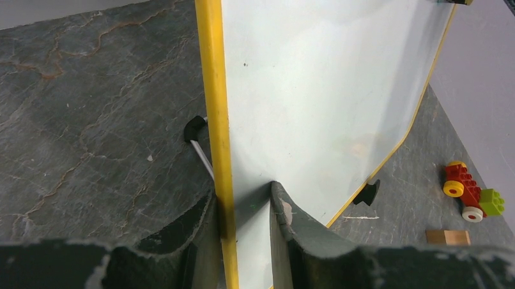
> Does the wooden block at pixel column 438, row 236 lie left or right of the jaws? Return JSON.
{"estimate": "right"}
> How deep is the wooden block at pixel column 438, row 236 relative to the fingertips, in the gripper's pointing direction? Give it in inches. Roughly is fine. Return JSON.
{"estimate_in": 3}
